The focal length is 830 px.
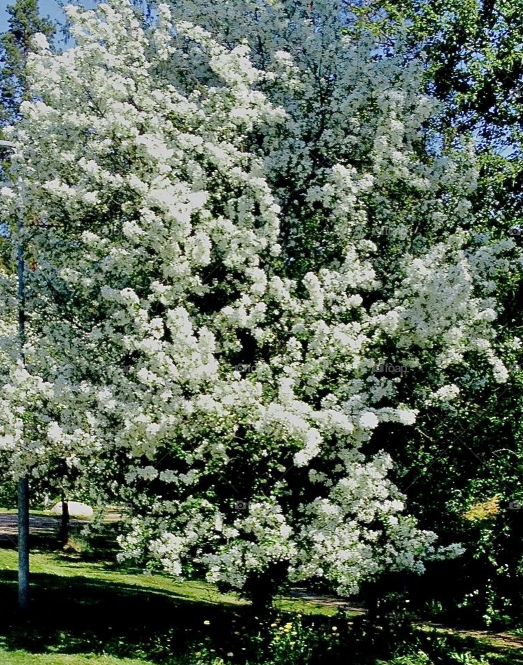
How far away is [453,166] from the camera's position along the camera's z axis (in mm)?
11514

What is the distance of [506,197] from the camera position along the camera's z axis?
13.2 metres

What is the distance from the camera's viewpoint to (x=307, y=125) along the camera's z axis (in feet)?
39.1

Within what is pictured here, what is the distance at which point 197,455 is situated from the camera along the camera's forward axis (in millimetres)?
10038

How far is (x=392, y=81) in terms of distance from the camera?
38.8ft

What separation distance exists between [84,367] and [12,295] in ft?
7.39

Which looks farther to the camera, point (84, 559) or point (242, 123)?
point (84, 559)

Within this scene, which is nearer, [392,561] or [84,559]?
[392,561]

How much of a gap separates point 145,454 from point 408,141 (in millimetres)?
5730

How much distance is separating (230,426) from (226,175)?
337cm

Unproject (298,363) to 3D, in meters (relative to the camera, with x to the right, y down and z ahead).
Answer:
(0.46, 0.39, 10.41)

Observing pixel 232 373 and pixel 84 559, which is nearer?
pixel 232 373

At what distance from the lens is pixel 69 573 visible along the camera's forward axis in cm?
1937

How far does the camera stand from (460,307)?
32.8 ft

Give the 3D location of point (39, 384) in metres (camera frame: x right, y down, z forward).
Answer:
(-2.81, 0.66, 10.45)

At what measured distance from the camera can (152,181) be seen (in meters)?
10.5

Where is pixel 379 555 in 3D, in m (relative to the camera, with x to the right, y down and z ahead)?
(1.48, 2.80, 10.53)

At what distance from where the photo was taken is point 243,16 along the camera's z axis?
12718 mm

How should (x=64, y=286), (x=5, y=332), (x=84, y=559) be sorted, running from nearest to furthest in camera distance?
(x=64, y=286) → (x=5, y=332) → (x=84, y=559)

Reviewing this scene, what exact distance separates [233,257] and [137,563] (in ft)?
14.0

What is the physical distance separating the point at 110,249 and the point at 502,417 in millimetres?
6040

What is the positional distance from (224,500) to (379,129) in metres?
5.37

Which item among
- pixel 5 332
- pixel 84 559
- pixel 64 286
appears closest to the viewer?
pixel 64 286
